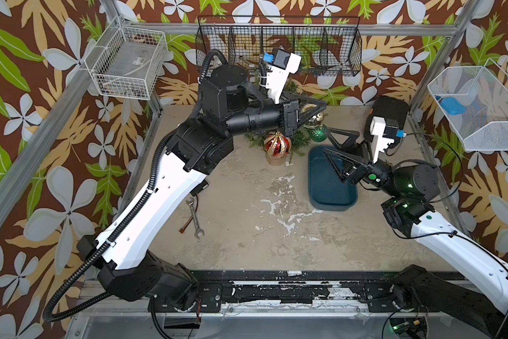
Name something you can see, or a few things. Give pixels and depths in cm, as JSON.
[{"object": "silver wrench", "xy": [190, 201], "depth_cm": 93.6}, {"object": "black base rail", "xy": [300, 290], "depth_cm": 77.4}, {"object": "blue object in basket", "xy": [452, 104], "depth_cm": 88.0}, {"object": "white mesh basket", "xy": [496, 115], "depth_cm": 80.1}, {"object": "white wire basket", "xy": [128, 62], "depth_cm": 87.4}]
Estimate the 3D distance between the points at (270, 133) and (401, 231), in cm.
38.9
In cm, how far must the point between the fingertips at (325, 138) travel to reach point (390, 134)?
13.0
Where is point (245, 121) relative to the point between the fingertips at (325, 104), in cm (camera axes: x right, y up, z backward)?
-15.0, -3.6, 5.5
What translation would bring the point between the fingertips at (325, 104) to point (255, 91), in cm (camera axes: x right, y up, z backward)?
-12.9, 0.6, 11.2
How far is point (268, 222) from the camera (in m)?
0.900
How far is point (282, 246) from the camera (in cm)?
85.1
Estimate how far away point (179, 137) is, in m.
0.424
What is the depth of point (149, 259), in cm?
46.5
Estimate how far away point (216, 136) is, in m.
0.426
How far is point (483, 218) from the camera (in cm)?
84.9
